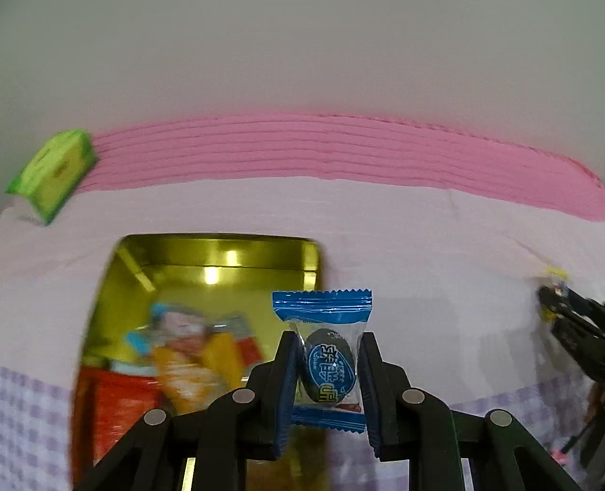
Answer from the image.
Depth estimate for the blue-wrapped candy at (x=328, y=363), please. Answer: The blue-wrapped candy at (x=328, y=363) sits about 108mm away.
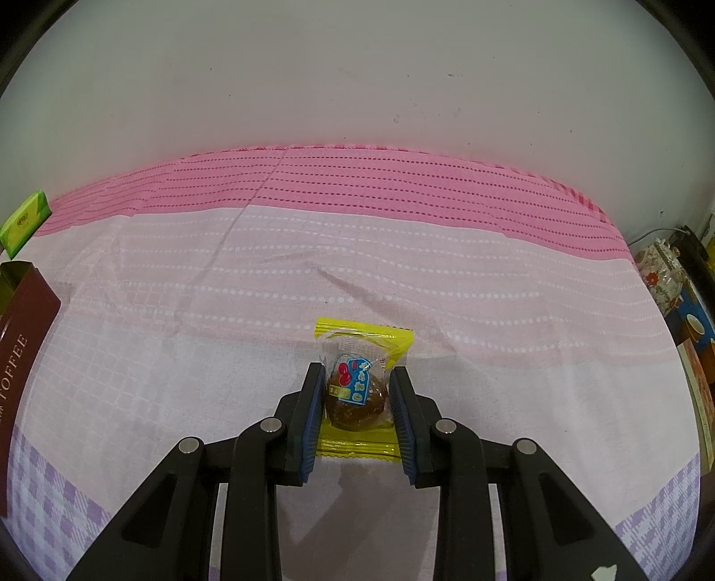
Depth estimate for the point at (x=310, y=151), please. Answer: The point at (x=310, y=151) sits about 290mm away.
